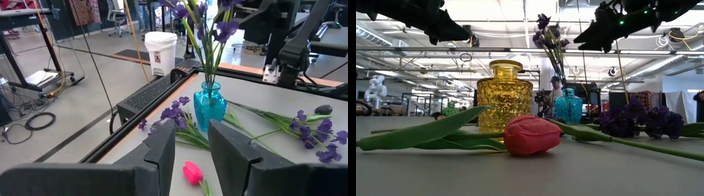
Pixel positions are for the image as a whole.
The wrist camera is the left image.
Please estimate how far point (16, 33) lies from the white bin at (160, 50). Report lengths in metres. Number only.

4.05

does point (109, 106) exceed 1 m in distance from the camera
Return a boolean.

True

What depth does the camera see the white bin at (160, 50) at (metres)? Number only.

2.45

Point (328, 144) — depth (metres)? Number only.

0.42

